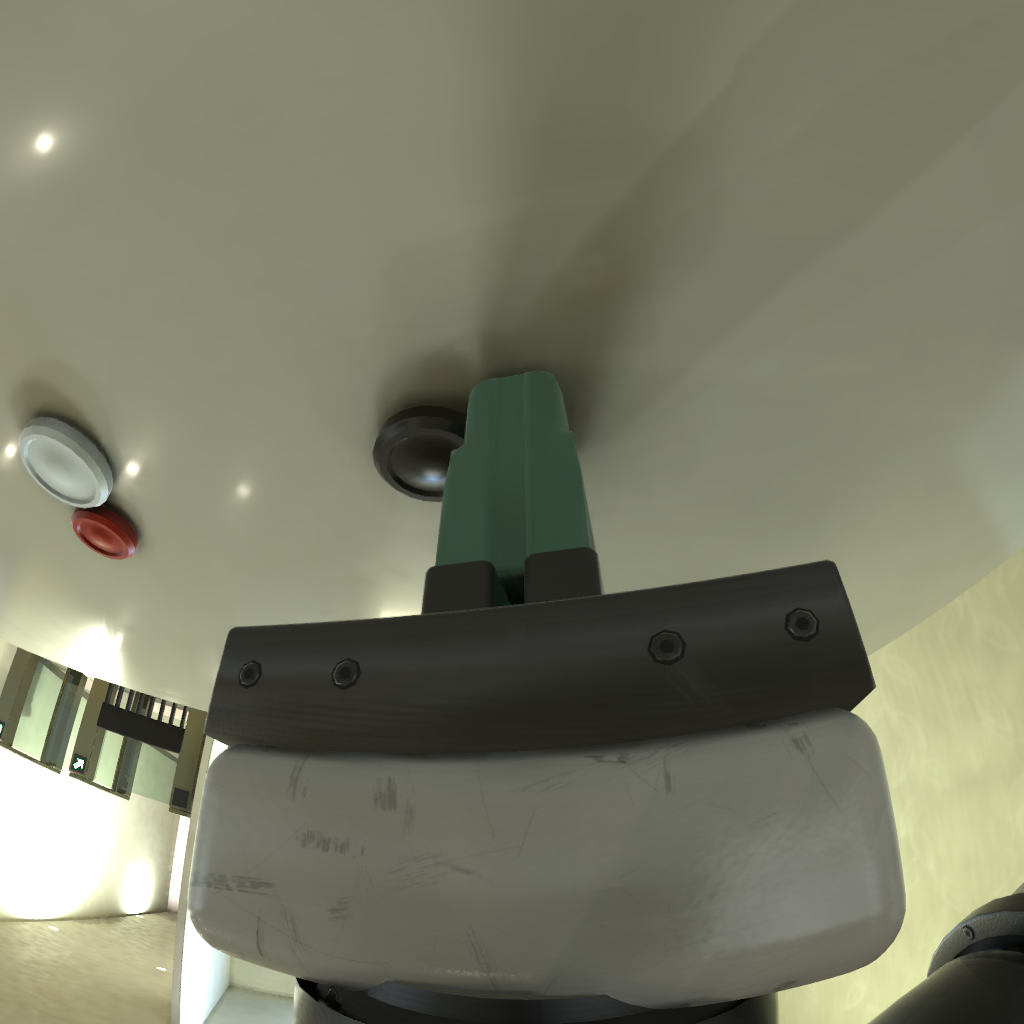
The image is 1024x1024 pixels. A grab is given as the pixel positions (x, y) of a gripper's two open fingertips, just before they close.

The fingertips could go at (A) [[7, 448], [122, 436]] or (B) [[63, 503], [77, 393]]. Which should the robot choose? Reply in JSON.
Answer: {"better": "A", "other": "blocked"}

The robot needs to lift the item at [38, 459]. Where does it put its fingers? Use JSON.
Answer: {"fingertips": [[6, 404], [133, 507]]}

